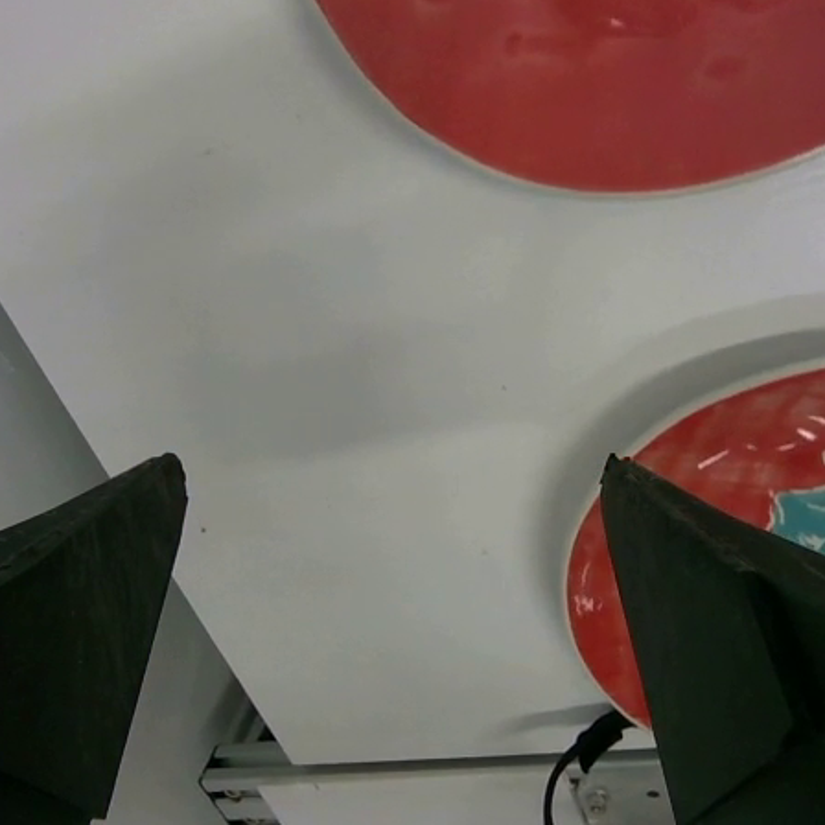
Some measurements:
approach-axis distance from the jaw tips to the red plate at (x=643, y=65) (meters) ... 0.124
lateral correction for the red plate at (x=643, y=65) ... right
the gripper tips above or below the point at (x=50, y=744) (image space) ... above
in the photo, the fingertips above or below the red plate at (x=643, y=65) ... below
